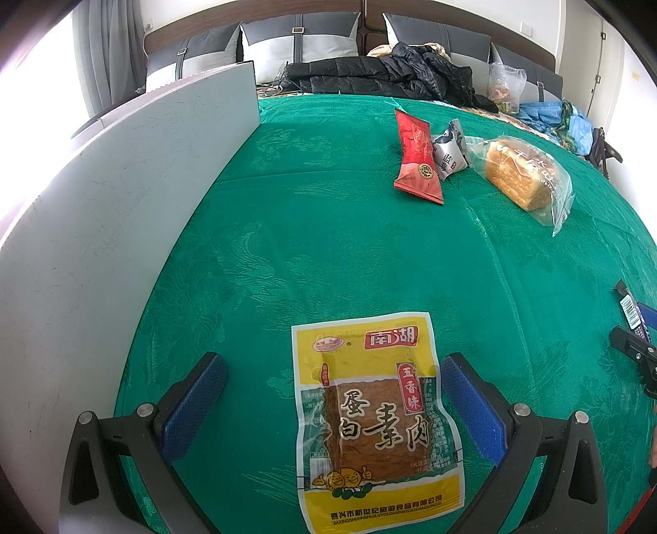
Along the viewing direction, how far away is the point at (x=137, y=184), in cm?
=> 10.4 cm.
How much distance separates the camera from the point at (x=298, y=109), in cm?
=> 32.3 cm.
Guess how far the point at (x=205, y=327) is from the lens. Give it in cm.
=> 11.7 cm.
